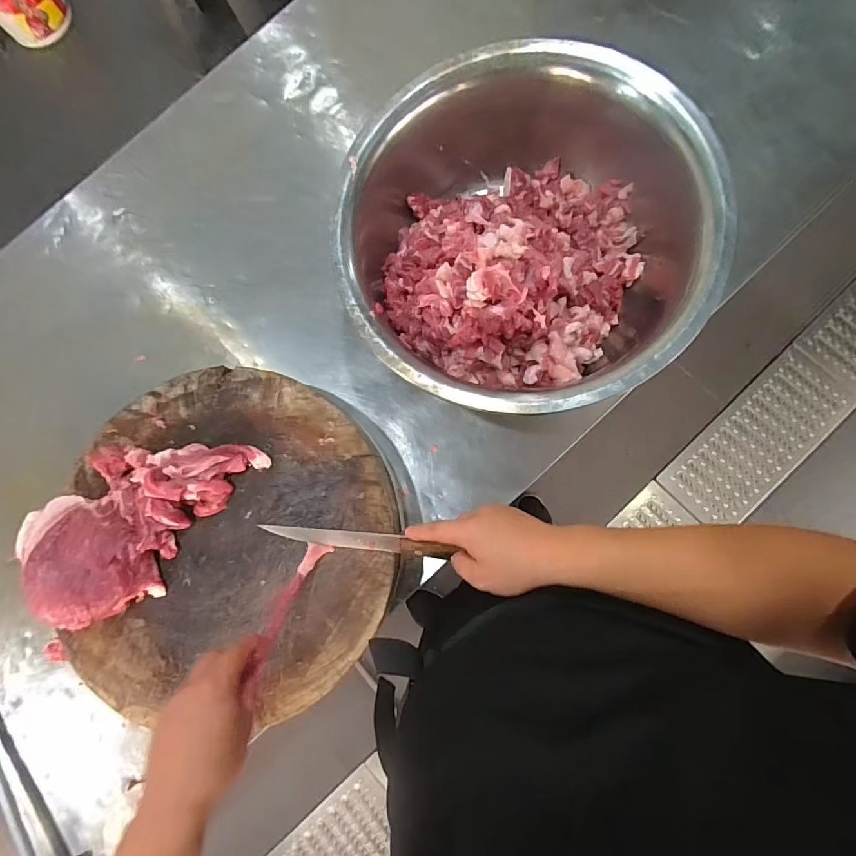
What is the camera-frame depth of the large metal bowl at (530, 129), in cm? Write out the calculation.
Edges: (337, 219), (738, 219)
Real size parallel to the image plane ≈ 46.1 cm
Size in pixels = 738 - 337 = 401 px
Focal length ≈ 440 px
Distance = focal length * real size / size in pixels = 440 * 46.1 / 401 = 50.6 cm
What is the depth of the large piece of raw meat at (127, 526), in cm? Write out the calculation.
Edges: (55, 630), (245, 445)
Real size parallel to the image plane ≈ 27.6 cm
Size in pixels = sqrt((245 - 55)^2 + (630 - 445)^2) = 265 px
Distance = focal length * real size / size in pixels = 440 * 27.6 / 265 = 45.8 cm
